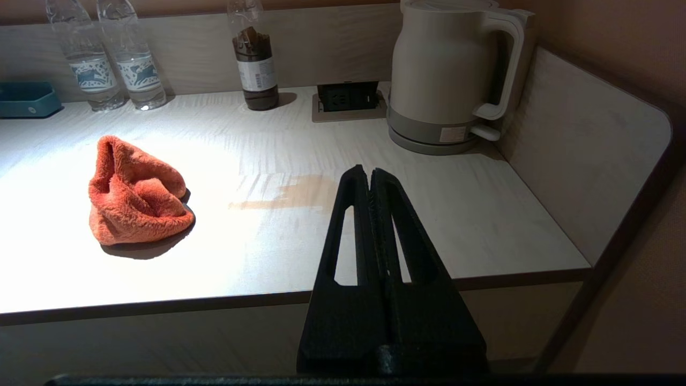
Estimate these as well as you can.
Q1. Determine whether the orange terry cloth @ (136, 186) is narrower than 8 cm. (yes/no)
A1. No

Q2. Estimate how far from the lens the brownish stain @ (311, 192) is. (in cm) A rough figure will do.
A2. ~45 cm

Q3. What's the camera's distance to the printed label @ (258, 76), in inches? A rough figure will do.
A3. ~24 in

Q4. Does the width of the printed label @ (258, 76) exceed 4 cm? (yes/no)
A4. Yes

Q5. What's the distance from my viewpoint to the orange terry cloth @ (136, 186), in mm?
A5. ~369 mm

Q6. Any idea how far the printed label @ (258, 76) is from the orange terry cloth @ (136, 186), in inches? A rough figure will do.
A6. ~13 in

